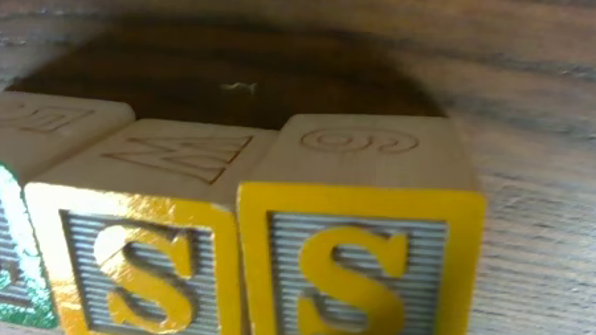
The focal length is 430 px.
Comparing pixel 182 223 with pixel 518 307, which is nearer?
pixel 182 223

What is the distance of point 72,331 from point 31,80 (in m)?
0.05

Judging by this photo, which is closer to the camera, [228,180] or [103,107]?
[228,180]

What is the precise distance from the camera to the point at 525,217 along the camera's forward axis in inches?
3.12

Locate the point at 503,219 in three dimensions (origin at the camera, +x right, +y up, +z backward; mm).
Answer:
(40, -10, -80)

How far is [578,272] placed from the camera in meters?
0.08

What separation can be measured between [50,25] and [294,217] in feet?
0.21

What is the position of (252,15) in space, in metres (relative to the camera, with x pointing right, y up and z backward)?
(-0.008, 0.026, -0.075)

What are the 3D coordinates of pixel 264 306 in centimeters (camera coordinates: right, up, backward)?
(-0.5, -2.0, -6.0)

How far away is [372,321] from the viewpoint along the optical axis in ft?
0.19

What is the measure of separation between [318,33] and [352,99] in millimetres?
13

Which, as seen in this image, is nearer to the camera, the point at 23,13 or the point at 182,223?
the point at 182,223

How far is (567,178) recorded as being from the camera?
0.245ft

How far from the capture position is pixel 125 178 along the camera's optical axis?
0.06 meters

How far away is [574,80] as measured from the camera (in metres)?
0.07

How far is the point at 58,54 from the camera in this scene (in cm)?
8.5

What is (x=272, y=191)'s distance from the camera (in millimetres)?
53

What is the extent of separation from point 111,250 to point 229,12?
1.71 inches

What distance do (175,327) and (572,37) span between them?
77 mm

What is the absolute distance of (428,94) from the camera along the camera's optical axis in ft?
0.24

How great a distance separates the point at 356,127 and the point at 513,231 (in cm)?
3.9
